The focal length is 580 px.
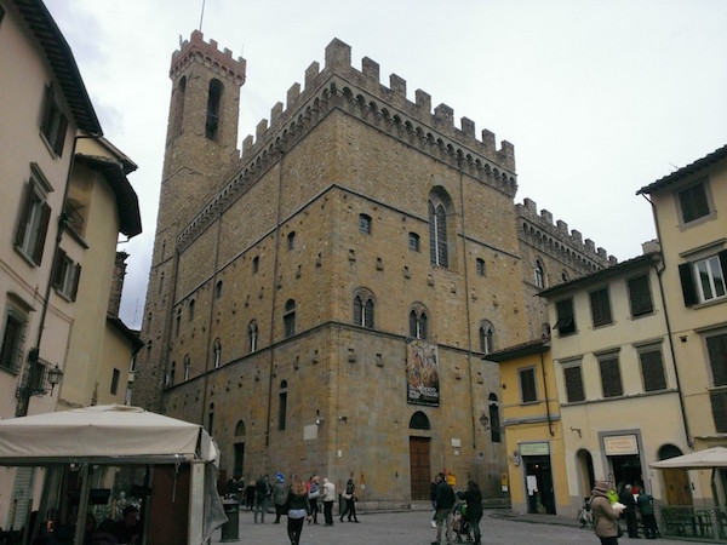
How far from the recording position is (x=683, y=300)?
58.2 ft

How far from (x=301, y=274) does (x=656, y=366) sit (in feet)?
48.8

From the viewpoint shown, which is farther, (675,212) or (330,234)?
(330,234)

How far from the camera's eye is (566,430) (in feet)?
67.0

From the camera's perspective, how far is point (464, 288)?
2938 cm

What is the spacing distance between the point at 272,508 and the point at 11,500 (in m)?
14.6

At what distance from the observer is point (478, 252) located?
31047 millimetres

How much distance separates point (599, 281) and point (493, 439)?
10587 mm

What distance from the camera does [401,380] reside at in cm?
2462

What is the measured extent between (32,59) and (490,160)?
26178 mm

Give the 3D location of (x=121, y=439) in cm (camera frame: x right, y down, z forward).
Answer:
(-288, 198, 692)

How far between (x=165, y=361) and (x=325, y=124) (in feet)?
74.0

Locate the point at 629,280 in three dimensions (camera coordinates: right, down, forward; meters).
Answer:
(8.93, 0.26, 19.52)

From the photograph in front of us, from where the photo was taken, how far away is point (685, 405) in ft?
56.3

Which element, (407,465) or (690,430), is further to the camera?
(407,465)

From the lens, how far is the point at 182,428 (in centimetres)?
711

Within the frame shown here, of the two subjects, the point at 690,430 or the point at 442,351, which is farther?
the point at 442,351

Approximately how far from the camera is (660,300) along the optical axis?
18453mm

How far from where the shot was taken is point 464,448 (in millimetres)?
25891

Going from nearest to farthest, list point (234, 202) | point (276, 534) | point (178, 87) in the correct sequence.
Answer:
1. point (276, 534)
2. point (234, 202)
3. point (178, 87)

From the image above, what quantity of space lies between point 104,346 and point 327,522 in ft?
32.7

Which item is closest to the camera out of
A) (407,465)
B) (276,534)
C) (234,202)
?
(276,534)

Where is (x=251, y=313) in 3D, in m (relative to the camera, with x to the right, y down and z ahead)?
(-5.81, 2.10, 30.14)
